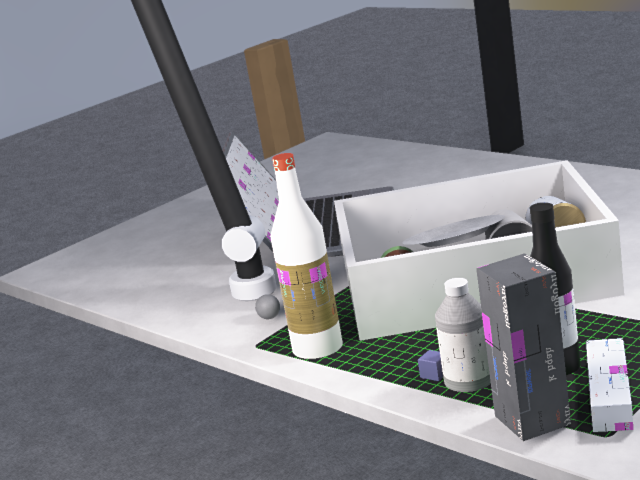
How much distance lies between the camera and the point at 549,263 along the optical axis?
1.54m

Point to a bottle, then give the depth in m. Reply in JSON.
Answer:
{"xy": [303, 269], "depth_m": 1.702}

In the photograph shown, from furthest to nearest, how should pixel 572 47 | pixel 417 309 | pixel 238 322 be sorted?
pixel 572 47
pixel 238 322
pixel 417 309

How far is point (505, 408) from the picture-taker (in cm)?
147.8

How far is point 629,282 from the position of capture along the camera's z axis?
1.82 m

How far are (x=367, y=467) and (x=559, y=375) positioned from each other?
4.363ft

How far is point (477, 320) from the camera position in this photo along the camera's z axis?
1.56 metres

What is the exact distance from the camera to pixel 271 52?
139.26 inches

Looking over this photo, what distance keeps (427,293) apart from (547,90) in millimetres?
3763

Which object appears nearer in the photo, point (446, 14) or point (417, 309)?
point (417, 309)

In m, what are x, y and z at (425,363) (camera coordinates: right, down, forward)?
(0.144, 0.168, 1.628)

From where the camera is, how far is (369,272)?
1.75 m

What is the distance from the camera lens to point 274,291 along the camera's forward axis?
2010 millimetres

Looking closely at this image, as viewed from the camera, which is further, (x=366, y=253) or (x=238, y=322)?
(x=366, y=253)

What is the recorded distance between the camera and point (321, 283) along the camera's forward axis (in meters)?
1.72

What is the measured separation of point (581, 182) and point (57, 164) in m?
3.99

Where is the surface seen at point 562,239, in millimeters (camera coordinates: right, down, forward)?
(354, -1, 1744)

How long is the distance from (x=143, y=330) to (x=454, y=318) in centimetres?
61.7
